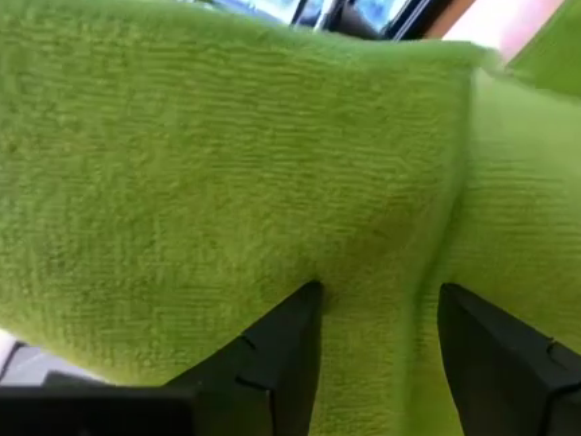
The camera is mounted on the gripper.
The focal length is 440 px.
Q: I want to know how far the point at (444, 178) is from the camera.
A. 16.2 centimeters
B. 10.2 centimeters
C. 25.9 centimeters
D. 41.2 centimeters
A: B
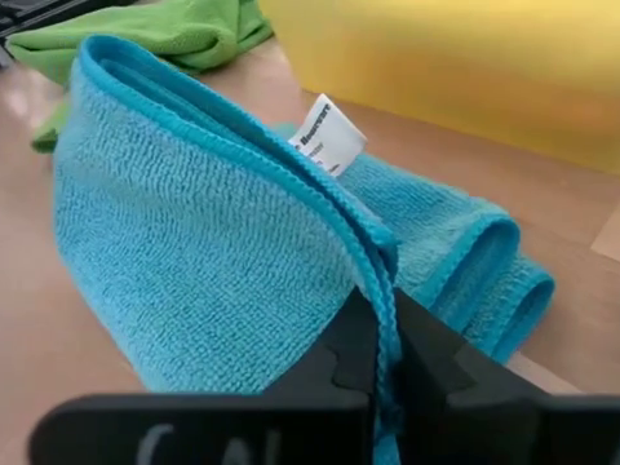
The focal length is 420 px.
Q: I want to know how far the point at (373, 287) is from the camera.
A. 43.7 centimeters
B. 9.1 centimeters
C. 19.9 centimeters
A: B
